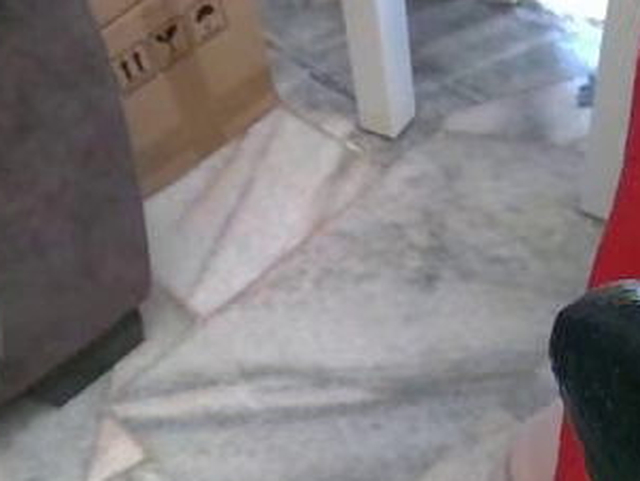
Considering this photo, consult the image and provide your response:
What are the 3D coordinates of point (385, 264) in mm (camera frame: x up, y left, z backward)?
(-27, -68, -947)

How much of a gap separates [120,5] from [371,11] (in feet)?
0.858

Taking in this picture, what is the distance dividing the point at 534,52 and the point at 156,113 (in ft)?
1.573

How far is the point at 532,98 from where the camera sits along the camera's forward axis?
1.070 m

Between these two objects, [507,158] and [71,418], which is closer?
[71,418]

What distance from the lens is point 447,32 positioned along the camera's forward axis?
1.167 meters

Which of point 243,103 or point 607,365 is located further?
point 243,103

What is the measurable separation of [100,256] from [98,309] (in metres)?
0.063

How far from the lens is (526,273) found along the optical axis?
0.916 metres

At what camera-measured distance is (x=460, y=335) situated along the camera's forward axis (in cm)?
88.2

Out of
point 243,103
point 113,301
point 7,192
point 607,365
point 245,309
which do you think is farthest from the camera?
point 243,103

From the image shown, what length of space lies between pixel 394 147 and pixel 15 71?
1.751 ft

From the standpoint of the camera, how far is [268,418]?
85.2 centimetres

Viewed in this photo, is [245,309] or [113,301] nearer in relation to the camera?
[113,301]

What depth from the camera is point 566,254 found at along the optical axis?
924 mm

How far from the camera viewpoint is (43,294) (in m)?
0.749

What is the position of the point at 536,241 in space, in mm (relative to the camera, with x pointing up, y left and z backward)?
(-2, -223, -939)

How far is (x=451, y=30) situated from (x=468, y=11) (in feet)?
0.141

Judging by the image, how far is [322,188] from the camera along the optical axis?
1.027 meters

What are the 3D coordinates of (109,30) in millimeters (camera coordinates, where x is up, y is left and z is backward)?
(221, 223, -895)

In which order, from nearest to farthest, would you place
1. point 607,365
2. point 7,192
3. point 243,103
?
point 607,365
point 7,192
point 243,103

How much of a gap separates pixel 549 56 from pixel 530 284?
34.4 centimetres

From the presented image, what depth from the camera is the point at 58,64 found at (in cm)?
64.2
